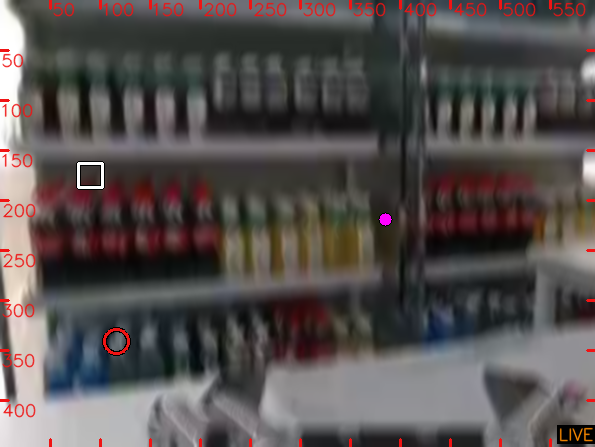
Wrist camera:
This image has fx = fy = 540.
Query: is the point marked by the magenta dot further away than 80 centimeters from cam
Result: yes
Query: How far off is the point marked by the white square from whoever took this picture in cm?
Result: 161 centimeters
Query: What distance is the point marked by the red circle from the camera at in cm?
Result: 134 centimeters
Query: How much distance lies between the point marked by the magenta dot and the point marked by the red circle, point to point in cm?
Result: 75 centimeters
